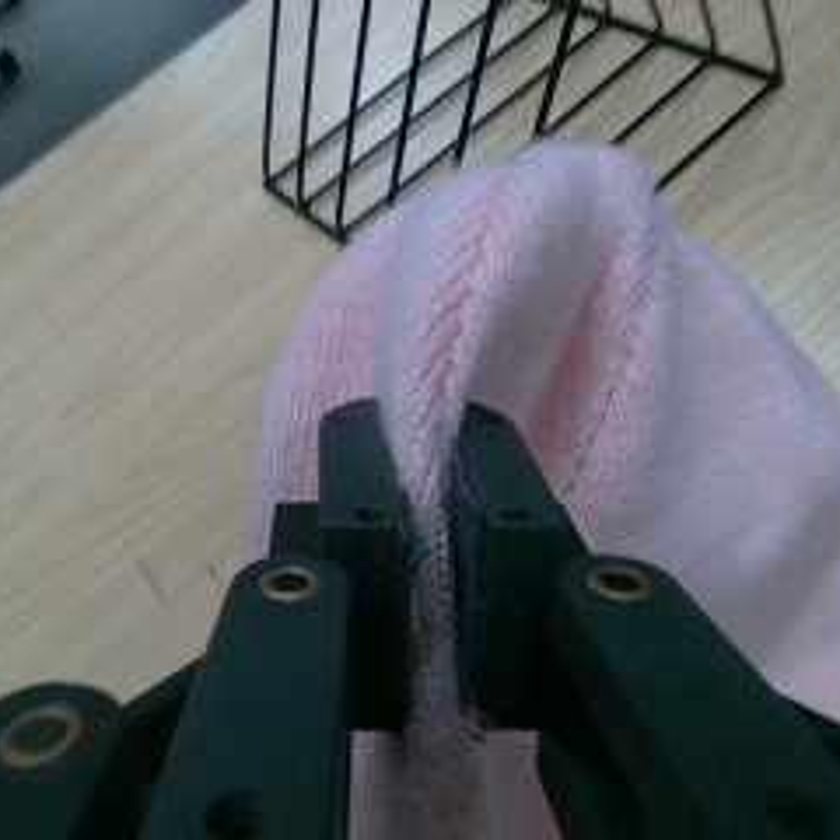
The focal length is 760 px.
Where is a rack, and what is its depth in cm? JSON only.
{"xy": [442, 78], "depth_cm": 40.2}
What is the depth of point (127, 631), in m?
0.288
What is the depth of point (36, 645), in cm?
29.5
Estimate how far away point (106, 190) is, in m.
0.431
